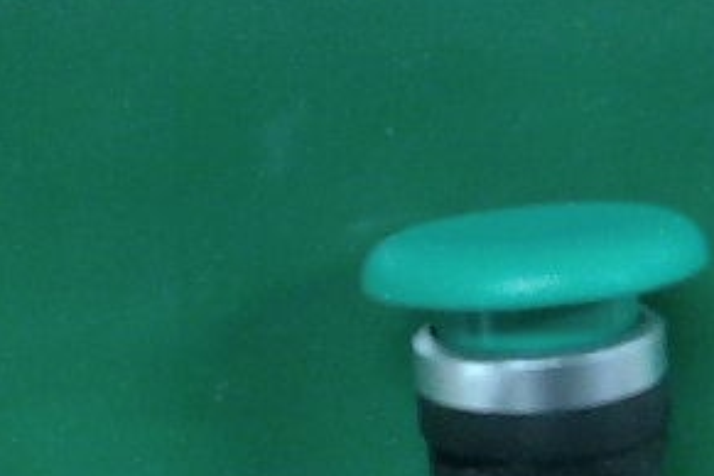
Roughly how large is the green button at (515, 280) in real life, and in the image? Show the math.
Physical span: about 3.9 cm
Endpoints: (367, 291), (699, 267)
Span in pixels = sqrt((699 - 367)^2 + (291 - 267)^2) = 333 px
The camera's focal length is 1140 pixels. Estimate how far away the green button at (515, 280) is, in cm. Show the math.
Depth = focal length * physical span / span in pixels = 1140 * 3.9 / 333 = 13.4 cm
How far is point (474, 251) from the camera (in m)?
0.128
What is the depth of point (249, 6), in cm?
14.3
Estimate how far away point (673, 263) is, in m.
0.132
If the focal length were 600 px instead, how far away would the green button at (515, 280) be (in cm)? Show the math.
Depth = focal length * physical span / span in pixels = 600 * 3.9 / 333 = 7.0 cm
